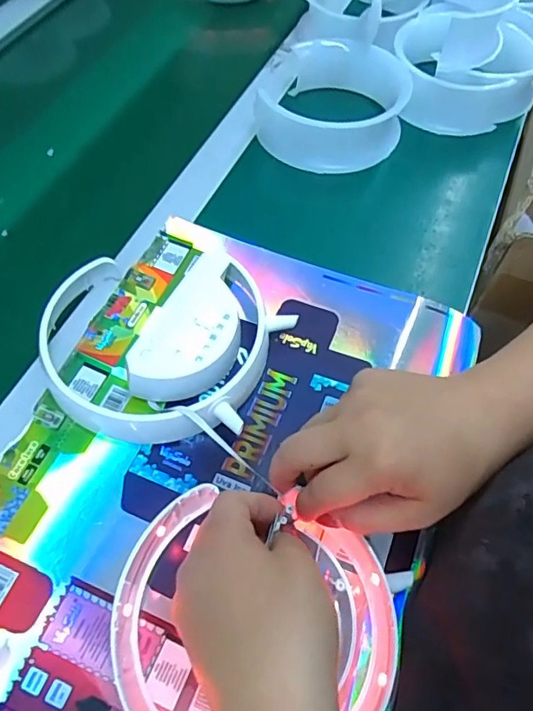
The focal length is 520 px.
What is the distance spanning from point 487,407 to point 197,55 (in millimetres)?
649

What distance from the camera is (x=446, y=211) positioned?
18.92 inches

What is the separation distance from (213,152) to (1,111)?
0.352m

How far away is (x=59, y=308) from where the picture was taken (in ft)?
1.287

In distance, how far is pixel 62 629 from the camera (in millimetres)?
295

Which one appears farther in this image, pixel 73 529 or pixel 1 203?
pixel 1 203

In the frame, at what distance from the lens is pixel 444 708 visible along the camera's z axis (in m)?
0.262

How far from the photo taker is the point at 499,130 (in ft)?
1.783

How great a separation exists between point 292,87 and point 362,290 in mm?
284

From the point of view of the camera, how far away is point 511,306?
481 mm

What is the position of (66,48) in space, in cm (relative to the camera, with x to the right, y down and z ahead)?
(-30.0, -46.2, 78.2)

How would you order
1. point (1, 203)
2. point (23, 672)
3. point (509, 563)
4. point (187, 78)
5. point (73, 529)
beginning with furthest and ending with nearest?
1. point (187, 78)
2. point (1, 203)
3. point (73, 529)
4. point (23, 672)
5. point (509, 563)

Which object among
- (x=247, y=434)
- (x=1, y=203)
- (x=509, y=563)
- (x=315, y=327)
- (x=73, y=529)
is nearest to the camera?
(x=509, y=563)

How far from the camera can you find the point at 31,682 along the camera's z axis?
11.13 inches

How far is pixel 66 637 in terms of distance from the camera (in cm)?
29.3

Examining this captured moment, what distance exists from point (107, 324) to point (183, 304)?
0.071m

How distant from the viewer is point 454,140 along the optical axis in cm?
54.3

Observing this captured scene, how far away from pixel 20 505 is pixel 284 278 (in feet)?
0.852

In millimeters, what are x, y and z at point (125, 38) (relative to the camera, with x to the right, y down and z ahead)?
(-226, -507, 832)

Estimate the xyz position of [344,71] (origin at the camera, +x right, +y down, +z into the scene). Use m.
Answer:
(0.083, -0.303, 0.555)

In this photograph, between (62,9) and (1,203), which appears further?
(62,9)

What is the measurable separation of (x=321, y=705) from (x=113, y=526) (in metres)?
0.182

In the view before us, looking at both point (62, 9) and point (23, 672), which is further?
point (62, 9)
